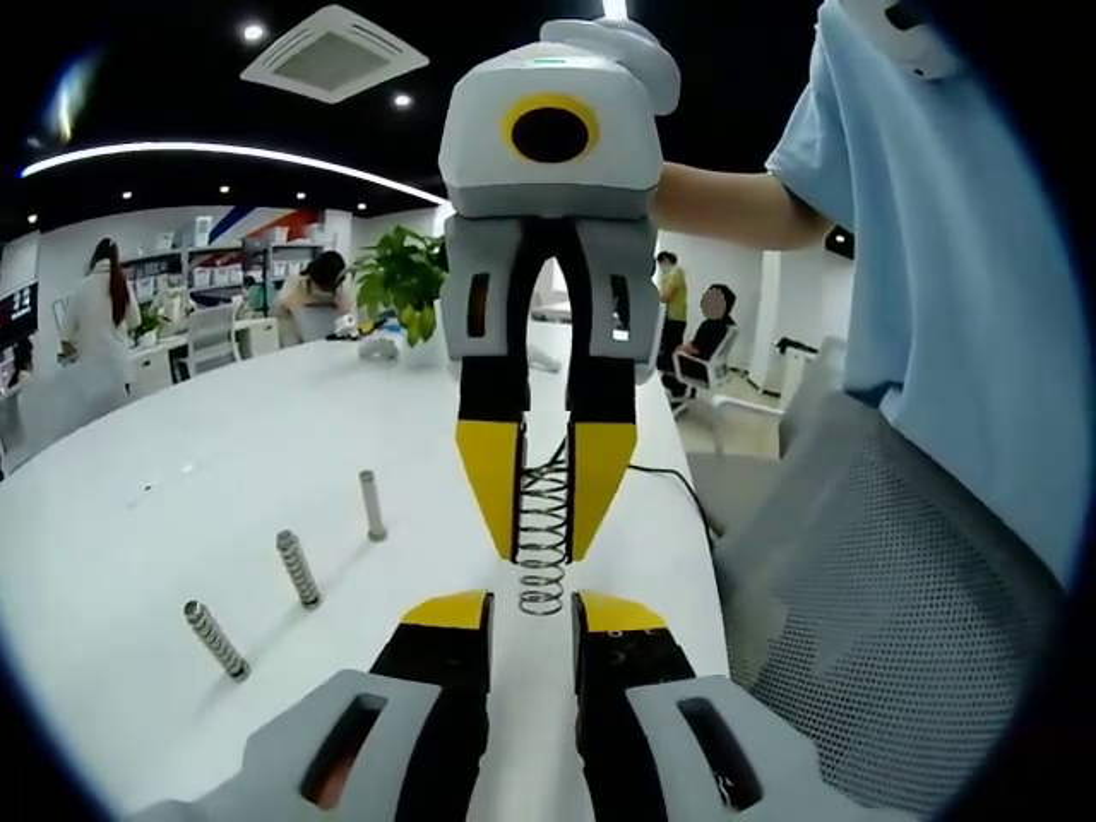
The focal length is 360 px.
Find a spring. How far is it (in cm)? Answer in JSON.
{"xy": [550, 535], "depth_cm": 11.6}
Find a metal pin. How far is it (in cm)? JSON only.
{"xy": [291, 552], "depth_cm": 16.5}
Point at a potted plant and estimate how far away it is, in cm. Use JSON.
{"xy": [398, 273], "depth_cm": 66.2}
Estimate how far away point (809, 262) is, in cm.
320.2
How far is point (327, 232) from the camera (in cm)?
494.5
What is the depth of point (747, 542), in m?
0.242
